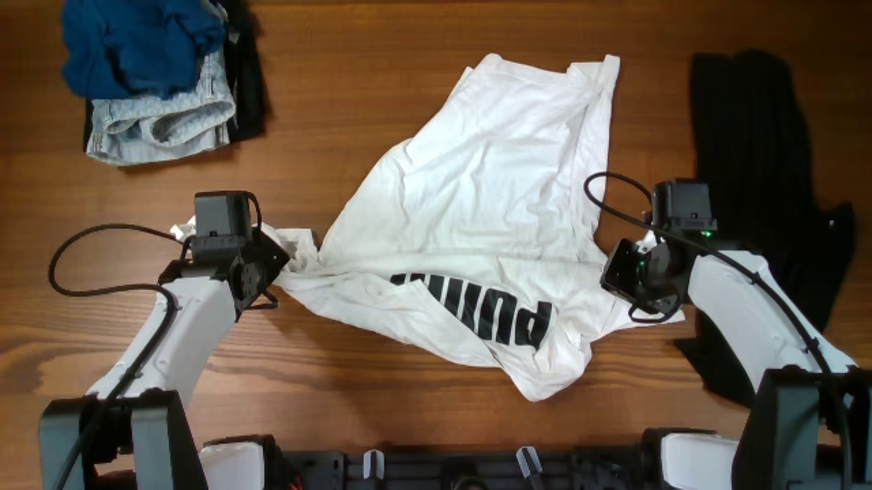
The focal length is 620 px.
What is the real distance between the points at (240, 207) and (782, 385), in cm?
55.5
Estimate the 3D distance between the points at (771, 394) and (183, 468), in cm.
41.5
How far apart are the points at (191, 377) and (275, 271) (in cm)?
30.0
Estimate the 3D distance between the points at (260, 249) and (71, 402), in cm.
38.3
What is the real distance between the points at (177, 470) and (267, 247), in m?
0.41
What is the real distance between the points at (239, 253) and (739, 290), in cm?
50.0
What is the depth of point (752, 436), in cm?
45.8
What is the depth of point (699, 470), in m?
0.60
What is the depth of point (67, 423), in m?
0.42
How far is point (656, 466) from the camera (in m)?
0.70
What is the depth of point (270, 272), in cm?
80.7
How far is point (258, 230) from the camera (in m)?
0.80
